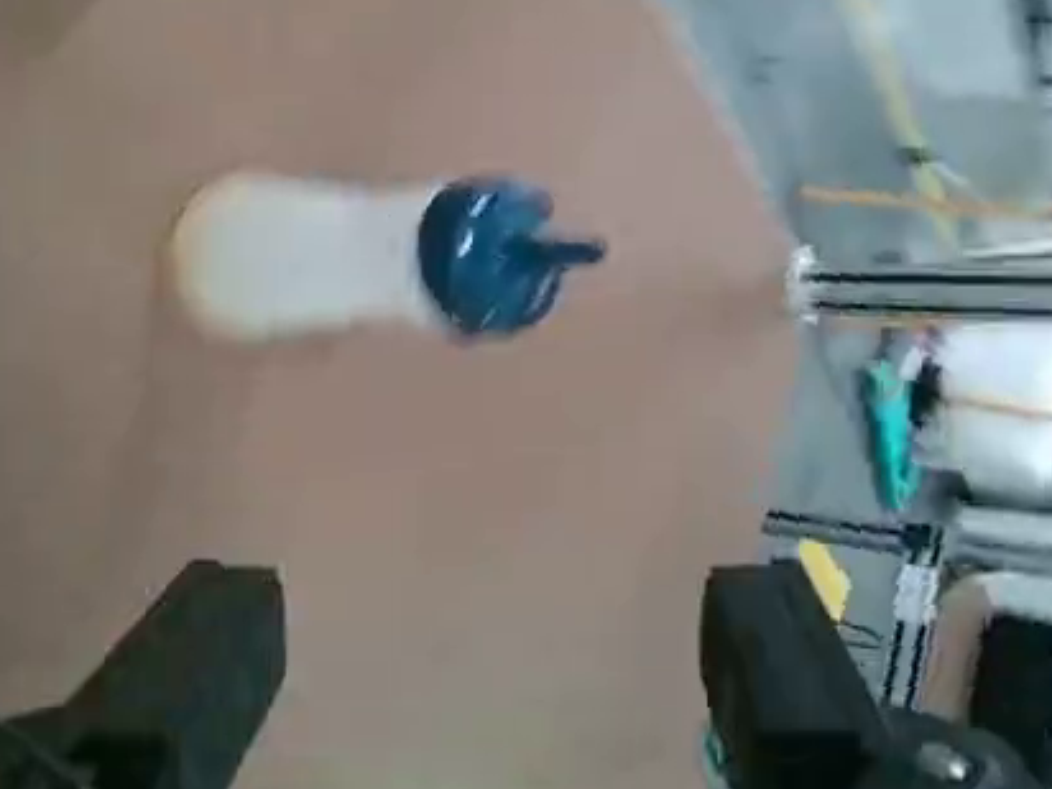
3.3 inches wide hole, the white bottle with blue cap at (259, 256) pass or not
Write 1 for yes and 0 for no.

1

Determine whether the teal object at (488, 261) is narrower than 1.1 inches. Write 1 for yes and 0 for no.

0

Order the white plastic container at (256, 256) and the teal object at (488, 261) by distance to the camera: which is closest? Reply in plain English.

Weighing the white plastic container at (256, 256) against the teal object at (488, 261) for camera distance, the nearer is the teal object.

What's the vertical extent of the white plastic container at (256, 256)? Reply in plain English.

The white plastic container at (256, 256) rises 5.1 inches from the work surface.

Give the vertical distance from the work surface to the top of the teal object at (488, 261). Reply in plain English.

Measured up from the work surface, the highest point of the teal object at (488, 261) is at 7.1 inches.

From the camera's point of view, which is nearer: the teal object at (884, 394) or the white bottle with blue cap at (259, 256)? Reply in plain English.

Measured from the camera, the closer of the teal object at (884, 394) and the white bottle with blue cap at (259, 256) is the white bottle with blue cap.

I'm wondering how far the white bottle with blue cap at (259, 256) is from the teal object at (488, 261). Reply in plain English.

A straight line from the teal object at (488, 261) to the white bottle with blue cap at (259, 256) would be 4.7 inches long.

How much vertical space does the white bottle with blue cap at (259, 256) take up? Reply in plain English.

As it sits, the white bottle with blue cap at (259, 256) is 6.8 inches tall.

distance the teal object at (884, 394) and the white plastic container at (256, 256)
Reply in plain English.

Measured in 3D, the distance from the teal object at (884, 394) to the white plastic container at (256, 256) is 119.2 inches.

